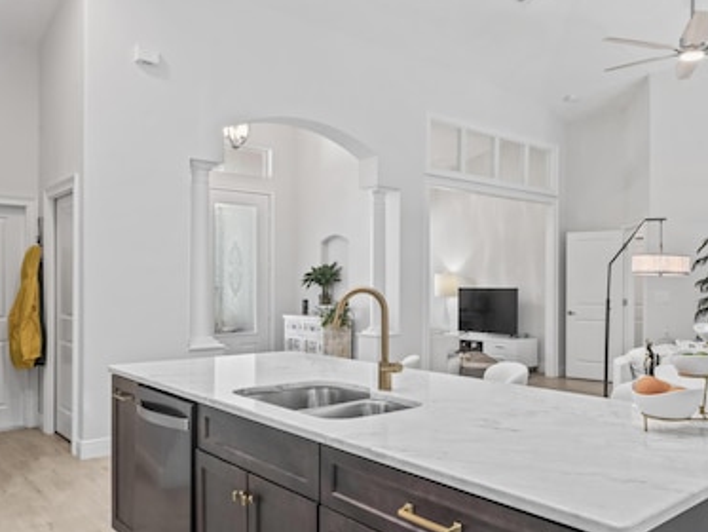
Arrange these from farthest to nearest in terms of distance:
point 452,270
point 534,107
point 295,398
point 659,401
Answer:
1. point 452,270
2. point 534,107
3. point 295,398
4. point 659,401

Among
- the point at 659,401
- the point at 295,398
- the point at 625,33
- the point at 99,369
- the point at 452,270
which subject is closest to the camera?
the point at 659,401

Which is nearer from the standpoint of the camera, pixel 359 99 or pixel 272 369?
pixel 272 369

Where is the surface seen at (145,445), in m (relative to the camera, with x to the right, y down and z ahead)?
(-0.86, 0.76, 2.87)

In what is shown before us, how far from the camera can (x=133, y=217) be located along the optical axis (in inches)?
205

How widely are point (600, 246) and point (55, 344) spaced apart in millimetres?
6063

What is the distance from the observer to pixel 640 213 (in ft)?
24.1

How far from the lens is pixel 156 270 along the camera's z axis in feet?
17.4

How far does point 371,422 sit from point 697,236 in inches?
236

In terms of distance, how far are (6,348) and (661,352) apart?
5790 mm

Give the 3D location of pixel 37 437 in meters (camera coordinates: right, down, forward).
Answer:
(-2.63, 1.45, 5.89)

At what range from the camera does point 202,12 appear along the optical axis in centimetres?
552

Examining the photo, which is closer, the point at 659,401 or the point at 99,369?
the point at 659,401

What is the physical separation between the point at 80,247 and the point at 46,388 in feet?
5.71

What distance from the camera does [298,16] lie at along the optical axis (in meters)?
6.01

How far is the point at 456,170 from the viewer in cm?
717

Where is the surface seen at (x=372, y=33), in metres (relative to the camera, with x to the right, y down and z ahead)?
(0.21, -2.26, 6.33)

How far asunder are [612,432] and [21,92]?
6206mm

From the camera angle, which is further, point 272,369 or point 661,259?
point 661,259

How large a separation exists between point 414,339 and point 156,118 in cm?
320

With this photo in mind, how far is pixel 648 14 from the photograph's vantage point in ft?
18.5

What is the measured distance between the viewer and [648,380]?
1.65 meters

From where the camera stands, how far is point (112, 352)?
511cm
